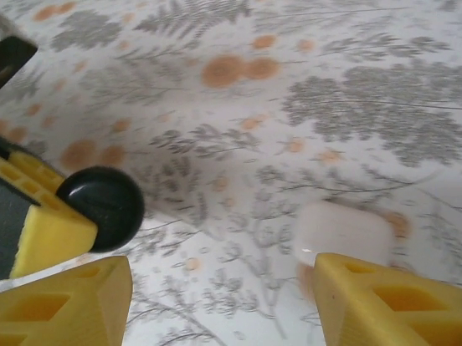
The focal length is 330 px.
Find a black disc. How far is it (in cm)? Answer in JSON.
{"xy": [103, 193], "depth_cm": 17.5}
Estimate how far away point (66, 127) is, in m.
0.364
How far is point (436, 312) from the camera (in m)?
0.060
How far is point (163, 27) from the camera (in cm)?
41.5
